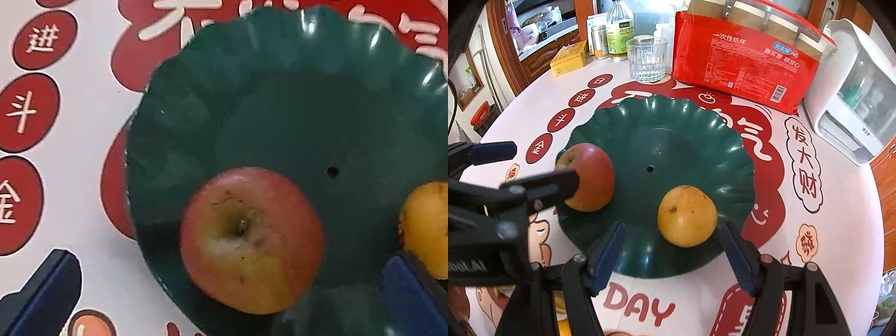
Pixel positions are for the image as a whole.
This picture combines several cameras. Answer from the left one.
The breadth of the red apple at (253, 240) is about 2.5in.
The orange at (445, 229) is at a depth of 6.6in.
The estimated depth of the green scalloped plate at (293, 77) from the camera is 9.9in.
